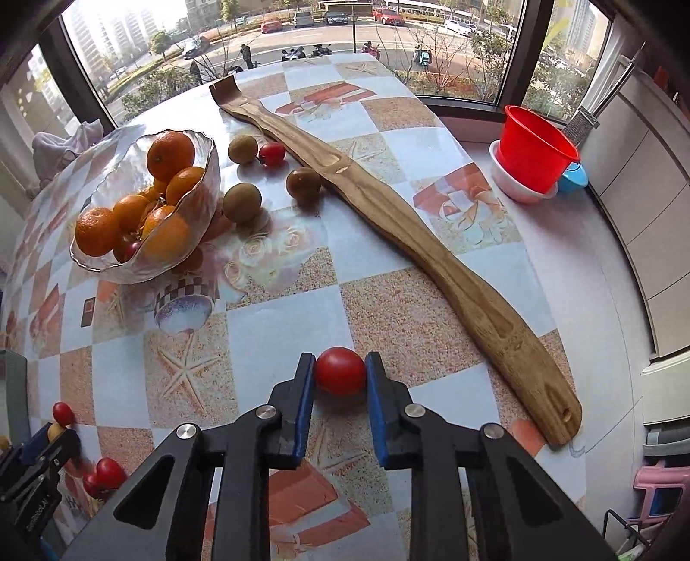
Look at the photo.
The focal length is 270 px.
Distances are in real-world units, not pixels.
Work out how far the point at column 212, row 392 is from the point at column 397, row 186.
6.8 in
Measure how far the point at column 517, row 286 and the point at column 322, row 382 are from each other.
5.0 in
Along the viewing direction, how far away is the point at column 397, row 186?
6.6 in
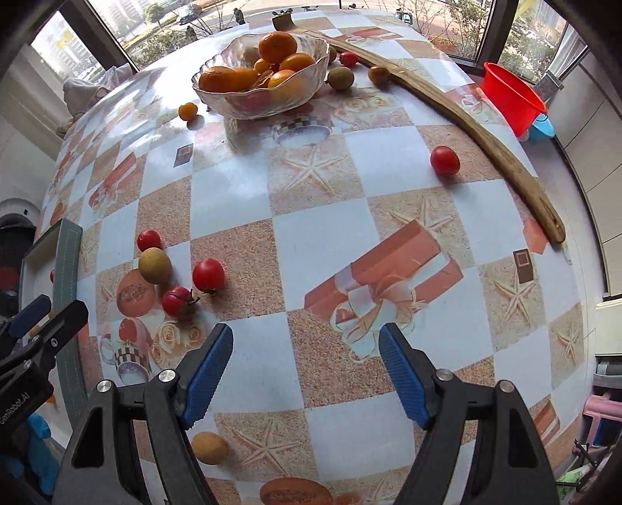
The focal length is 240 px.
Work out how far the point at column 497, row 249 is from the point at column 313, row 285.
5.4 in
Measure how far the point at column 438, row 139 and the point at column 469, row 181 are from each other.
1.8 in
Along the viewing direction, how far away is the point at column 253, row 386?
5.4 in
